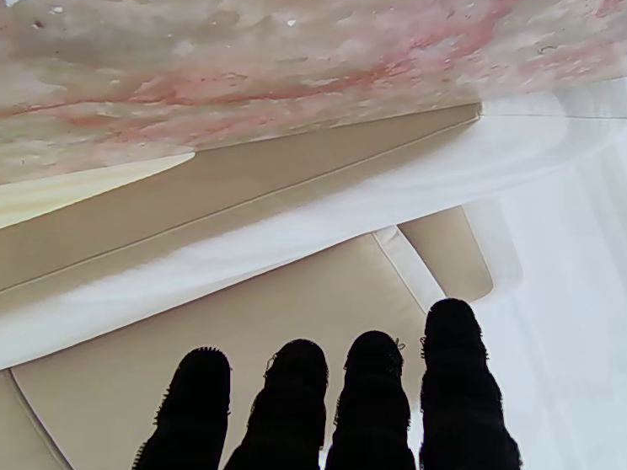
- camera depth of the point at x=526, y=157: 60.7 centimeters
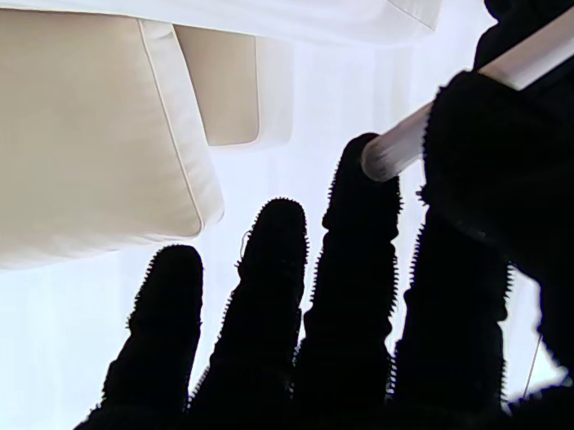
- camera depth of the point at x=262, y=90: 50.4 centimeters
